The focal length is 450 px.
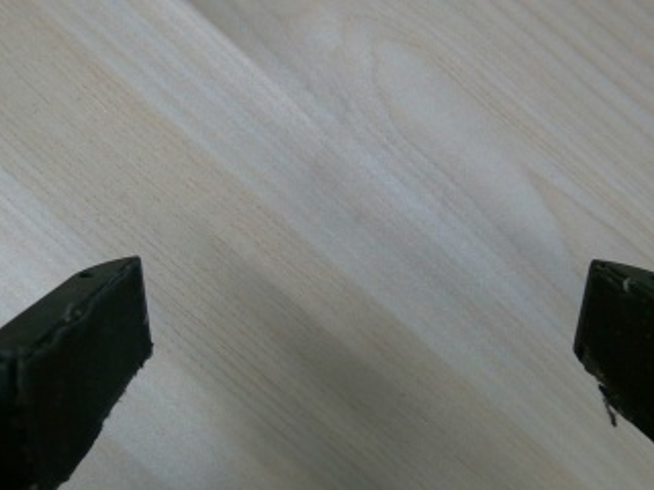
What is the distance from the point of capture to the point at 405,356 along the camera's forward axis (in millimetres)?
141

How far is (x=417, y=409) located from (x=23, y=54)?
168mm

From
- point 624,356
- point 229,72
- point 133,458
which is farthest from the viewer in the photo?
point 229,72

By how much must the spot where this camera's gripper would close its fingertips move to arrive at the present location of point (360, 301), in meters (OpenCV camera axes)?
(0.004, 0.011, 0.029)

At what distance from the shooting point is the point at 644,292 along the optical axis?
7.3 centimetres

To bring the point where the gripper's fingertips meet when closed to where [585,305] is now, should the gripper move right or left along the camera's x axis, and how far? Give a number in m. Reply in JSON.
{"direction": "right", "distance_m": 0.043}

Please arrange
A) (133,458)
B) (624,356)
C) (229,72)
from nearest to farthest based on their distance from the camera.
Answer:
(624,356)
(133,458)
(229,72)

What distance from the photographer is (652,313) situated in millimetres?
72

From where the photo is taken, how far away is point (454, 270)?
147 mm

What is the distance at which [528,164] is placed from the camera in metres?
0.156

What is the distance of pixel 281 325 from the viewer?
0.448 ft

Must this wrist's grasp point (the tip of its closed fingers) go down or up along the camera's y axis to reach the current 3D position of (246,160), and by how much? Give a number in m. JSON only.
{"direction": "up", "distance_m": 0.034}

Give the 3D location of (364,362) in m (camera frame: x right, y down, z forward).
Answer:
(0.012, 0.037, 0.139)

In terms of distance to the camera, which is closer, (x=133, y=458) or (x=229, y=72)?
(x=133, y=458)

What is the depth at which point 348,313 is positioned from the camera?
0.140 meters

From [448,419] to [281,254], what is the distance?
0.243ft

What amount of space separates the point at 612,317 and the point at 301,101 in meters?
0.109

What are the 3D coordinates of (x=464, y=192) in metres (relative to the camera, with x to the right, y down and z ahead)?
(0.047, -0.018, 0.151)

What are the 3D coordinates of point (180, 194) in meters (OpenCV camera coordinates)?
(-0.046, -0.016, 0.138)

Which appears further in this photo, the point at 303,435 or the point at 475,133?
the point at 475,133

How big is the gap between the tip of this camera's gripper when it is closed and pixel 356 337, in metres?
0.035

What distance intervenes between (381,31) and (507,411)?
0.441 feet

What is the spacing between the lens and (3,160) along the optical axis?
13.3 centimetres

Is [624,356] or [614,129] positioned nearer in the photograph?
[624,356]

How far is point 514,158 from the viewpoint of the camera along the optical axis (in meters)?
0.156

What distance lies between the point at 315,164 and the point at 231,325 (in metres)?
0.058

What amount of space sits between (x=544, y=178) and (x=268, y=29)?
0.355 feet
